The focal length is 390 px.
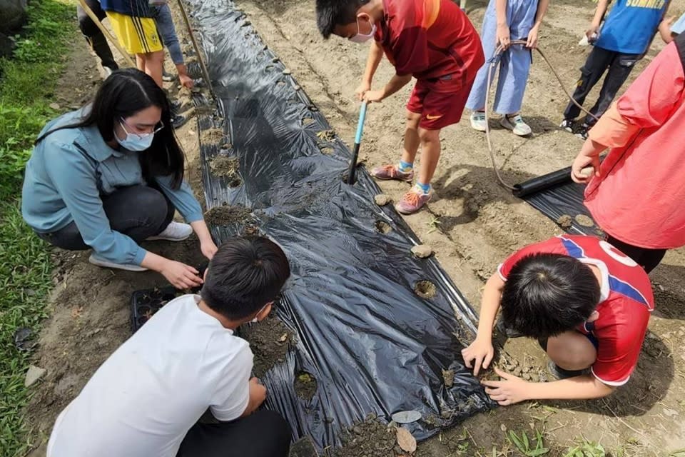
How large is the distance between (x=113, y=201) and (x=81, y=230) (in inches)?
10.2

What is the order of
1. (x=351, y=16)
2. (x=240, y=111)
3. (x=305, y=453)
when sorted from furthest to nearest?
(x=240, y=111) → (x=351, y=16) → (x=305, y=453)

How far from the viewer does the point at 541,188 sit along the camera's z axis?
2990 millimetres

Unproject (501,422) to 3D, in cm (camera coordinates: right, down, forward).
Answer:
(75, 91, 182)

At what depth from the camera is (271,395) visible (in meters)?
1.83

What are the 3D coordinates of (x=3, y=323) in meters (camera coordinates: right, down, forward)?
(-1.78, 0.50, 2.04)

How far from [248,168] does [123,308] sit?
4.60ft

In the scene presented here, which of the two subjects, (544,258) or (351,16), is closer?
(544,258)

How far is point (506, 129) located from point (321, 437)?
3237mm

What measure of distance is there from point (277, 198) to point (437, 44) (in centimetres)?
147

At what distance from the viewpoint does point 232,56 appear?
14.8ft

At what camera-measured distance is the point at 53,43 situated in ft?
15.1

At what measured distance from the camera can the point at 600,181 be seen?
6.22 feet

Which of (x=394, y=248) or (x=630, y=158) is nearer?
(x=630, y=158)

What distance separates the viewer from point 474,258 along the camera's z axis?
8.57 feet

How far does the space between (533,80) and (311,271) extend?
376 cm

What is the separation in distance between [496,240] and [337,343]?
1.46m

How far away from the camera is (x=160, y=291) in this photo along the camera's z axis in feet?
7.25

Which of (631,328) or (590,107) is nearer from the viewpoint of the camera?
(631,328)

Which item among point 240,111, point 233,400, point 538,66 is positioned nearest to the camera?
point 233,400

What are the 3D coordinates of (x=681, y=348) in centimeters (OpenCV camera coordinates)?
(183, 64, 209)

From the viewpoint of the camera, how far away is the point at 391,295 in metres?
2.24

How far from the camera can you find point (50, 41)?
4602 mm
